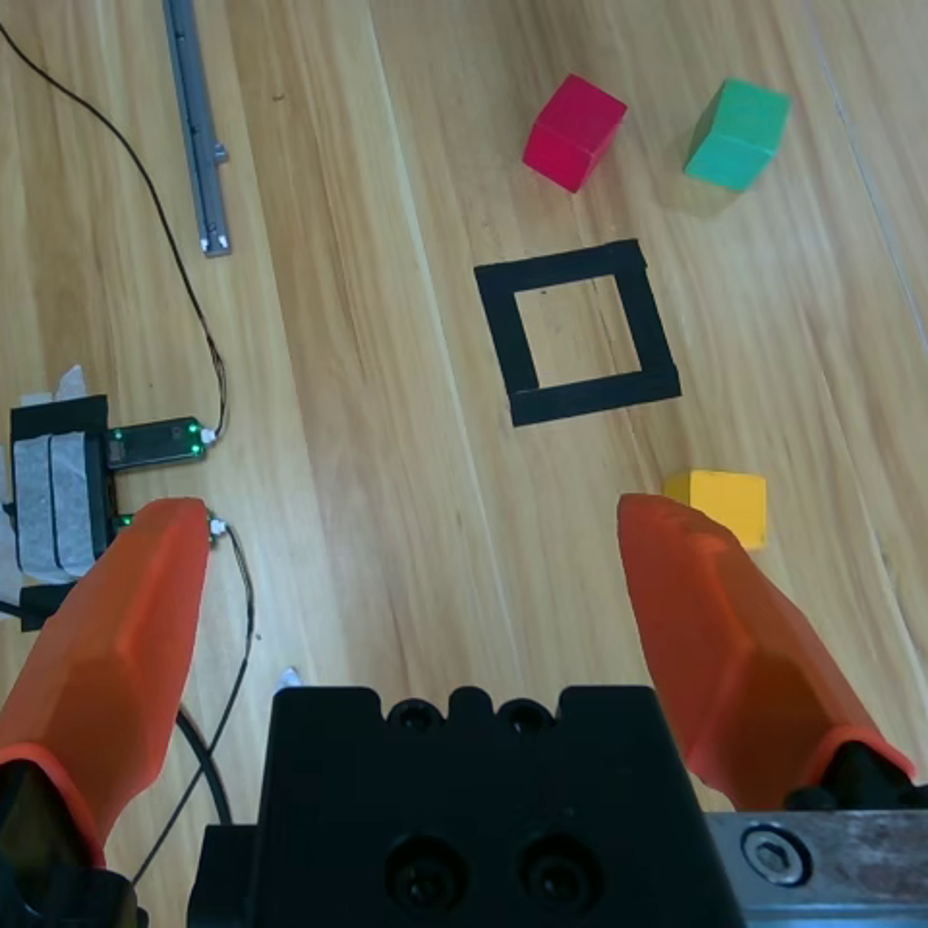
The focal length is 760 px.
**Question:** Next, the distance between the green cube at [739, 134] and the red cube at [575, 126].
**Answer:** 3.7 inches

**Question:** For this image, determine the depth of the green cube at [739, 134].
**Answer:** 16.9 inches

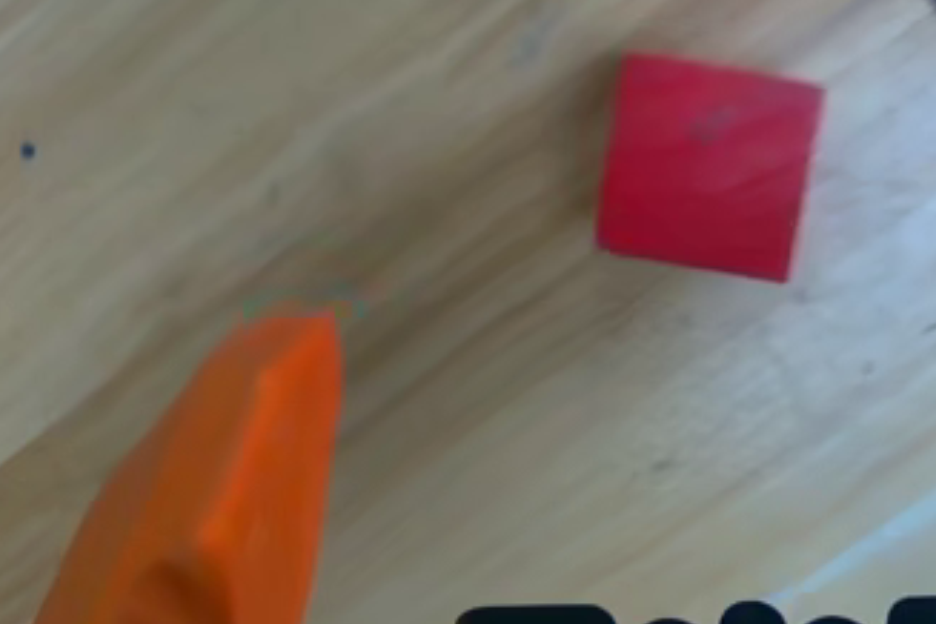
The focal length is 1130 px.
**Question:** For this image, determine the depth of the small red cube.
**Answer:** 8.7 inches

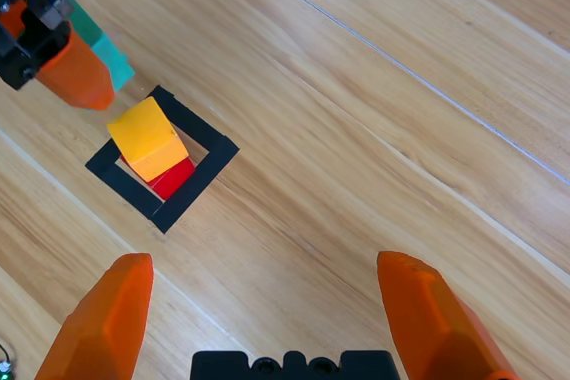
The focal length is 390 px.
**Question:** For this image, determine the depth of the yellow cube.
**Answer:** 10.8 inches

